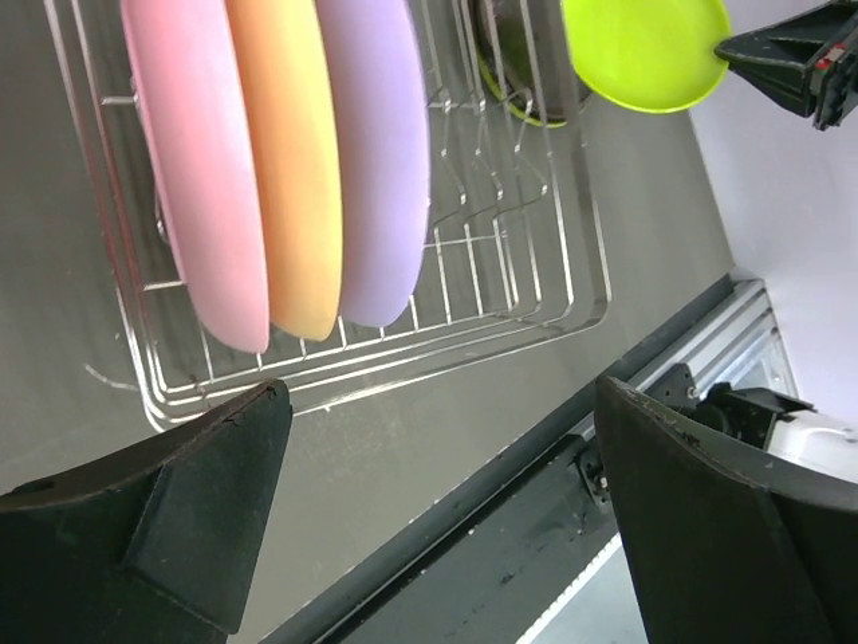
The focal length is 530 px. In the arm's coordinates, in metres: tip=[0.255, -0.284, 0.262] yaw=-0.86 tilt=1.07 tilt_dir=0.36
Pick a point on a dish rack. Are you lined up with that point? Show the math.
Dish rack: at (514, 278)
Where the gripper would land if lowered vertically: (251, 381)
Gap right in the picture ≈ 0.226 m
Gap up in the picture ≈ 0.092 m
Picture right, in the arm's axes = (cos(yaw), sin(yaw)) = (cos(-0.86), sin(-0.86)) = (0.652, -0.758)
Picture up, in the arm's axes = (-sin(yaw), cos(yaw)) = (0.758, 0.652)
Move = gap right × picture right + gap up × picture up = 0.226 × (0.652, -0.758) + 0.092 × (0.758, 0.652) = (0.217, -0.111) m
New position = tip + move = (0.255, -0.284) + (0.217, -0.111) = (0.472, -0.395) m
Length of the move = √(0.217² + (-0.111)²) = 0.244 m
Lined up (within 0.02 m)? 0.244 ≥ 0.02, so no
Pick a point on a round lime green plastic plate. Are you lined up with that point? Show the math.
Round lime green plastic plate: at (645, 52)
Where the gripper would land if lowered vertically: (251, 381)
Gap right in the picture ≈ 0.276 m
Gap up in the picture ≈ 0.267 m
Picture right, in the arm's axes = (cos(yaw), sin(yaw)) = (cos(-0.86), sin(-0.86)) = (0.652, -0.758)
Picture up, in the arm's axes = (-sin(yaw), cos(yaw)) = (0.758, 0.652)
Move = gap right × picture right + gap up × picture up = 0.276 × (0.652, -0.758) + 0.267 × (0.758, 0.652) = (0.382, -0.035) m
New position = tip + move = (0.255, -0.284) + (0.382, -0.035) = (0.637, -0.319) m
Length of the move = √(0.382² + (-0.035)²) = 0.384 m
Lined up (within 0.02 m)? 0.384 ≥ 0.02, so no
